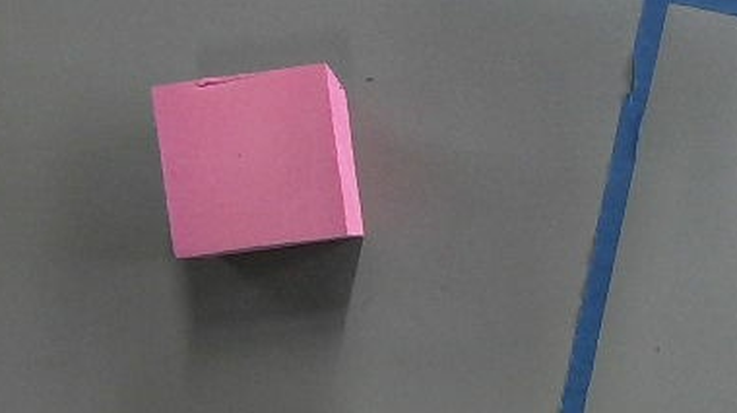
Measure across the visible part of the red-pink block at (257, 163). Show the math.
True span ≈ 6.0 cm
Edges: (246, 74), (269, 247)
Span in pixels = √((269 - 246)² + (247 - 74)²) = 175 px
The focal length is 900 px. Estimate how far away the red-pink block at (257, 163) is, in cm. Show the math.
Depth = focal length · true span / span in pixels = 900 · 6.0 / 175 = 30.9 cm
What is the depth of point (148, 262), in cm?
37.1
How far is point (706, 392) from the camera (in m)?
0.373
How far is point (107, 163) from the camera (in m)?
0.370
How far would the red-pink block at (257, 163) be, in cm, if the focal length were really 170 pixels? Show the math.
Depth = focal length · true span / span in pixels = 170 · 6.0 / 175 = 5.8 cm
